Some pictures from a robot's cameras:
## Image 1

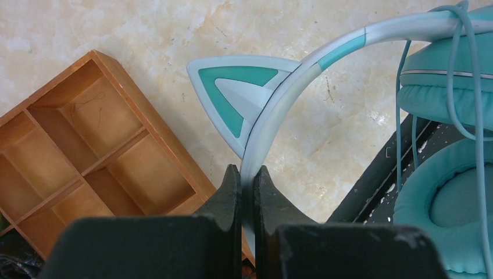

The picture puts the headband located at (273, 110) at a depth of 12 cm.
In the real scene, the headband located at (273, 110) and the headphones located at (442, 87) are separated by 8 cm, point to point.
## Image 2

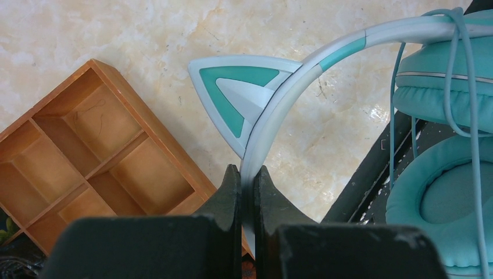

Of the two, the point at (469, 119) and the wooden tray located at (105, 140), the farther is the wooden tray located at (105, 140).
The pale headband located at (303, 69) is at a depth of 11 cm.
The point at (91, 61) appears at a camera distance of 25 cm.
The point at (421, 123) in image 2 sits 31 cm from the camera.
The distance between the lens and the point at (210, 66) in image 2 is 11 cm.
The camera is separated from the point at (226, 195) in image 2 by 9 cm.
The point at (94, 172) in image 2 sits 26 cm from the camera.
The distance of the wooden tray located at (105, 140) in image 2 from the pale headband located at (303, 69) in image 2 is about 28 cm.
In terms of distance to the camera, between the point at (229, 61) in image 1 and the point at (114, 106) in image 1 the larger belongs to the point at (114, 106) in image 1.
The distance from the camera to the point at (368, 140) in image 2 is 31 cm.
